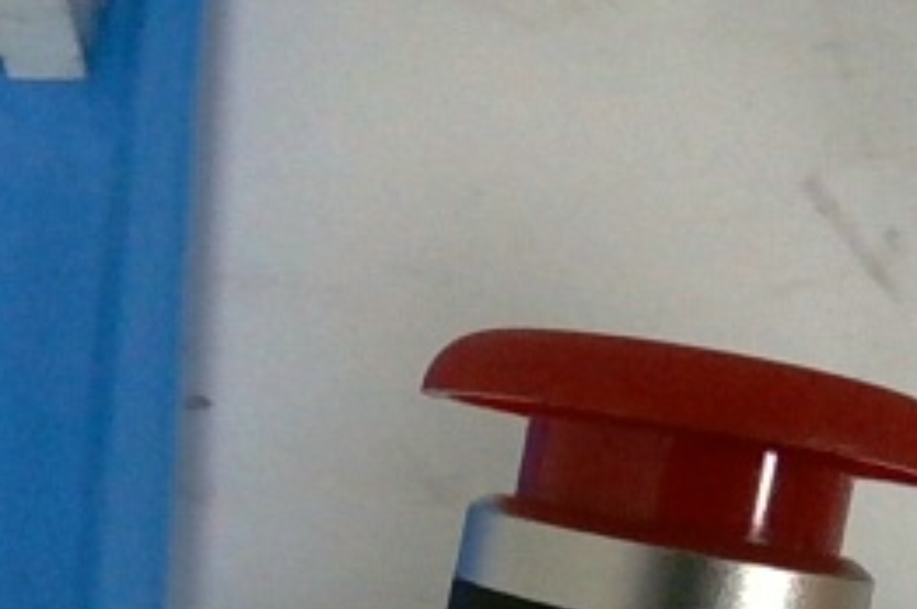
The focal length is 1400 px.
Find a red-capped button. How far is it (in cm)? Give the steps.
Position in the image: (684, 446)
Endpoints: (680, 547), (713, 350)
Size in pixels = √((713 − 680)² + (547 − 350)²) = 200 px
True size ≈ 1.2 cm
Distance from the camera = focal length × true size ÷ size in pixels = 1400 × 1.2 ÷ 200 = 8.4 cm
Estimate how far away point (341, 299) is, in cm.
34.8
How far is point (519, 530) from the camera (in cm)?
8.9
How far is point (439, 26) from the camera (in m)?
0.390
